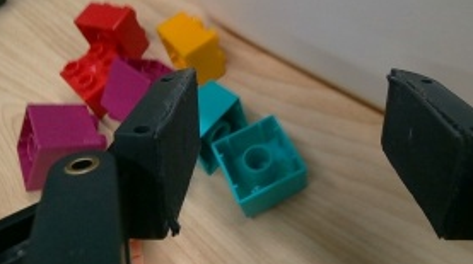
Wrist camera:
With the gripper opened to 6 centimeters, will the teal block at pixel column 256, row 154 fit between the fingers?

Yes

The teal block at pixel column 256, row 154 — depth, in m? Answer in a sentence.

Seen from the camera, the teal block at pixel column 256, row 154 lies at a depth of 0.163 meters.

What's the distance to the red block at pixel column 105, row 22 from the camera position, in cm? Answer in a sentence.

From where the picture was taken, the red block at pixel column 105, row 22 is about 21.6 centimeters away.

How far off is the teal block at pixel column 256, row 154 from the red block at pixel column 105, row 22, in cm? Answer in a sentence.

The 3D distance between the red block at pixel column 105, row 22 and the teal block at pixel column 256, row 154 comes to 12.4 centimeters.

